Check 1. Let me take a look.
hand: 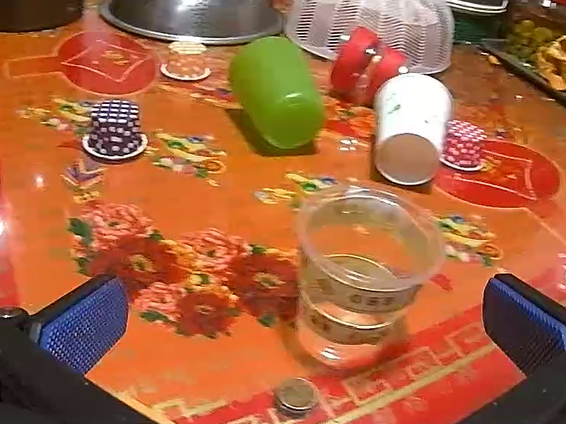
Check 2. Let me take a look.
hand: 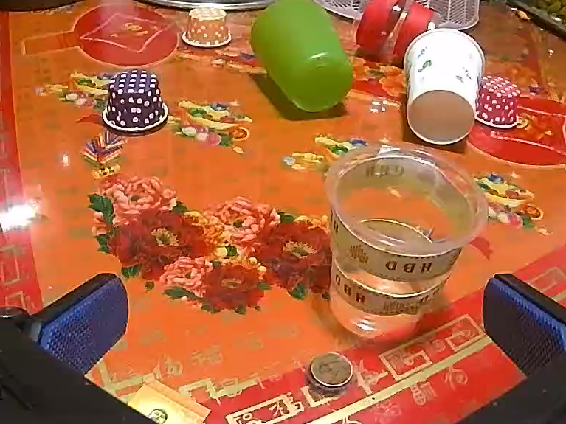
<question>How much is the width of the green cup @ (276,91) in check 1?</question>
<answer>Approximately 63mm.</answer>
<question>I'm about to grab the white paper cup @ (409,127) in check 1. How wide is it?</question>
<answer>That'd be about 58mm.</answer>
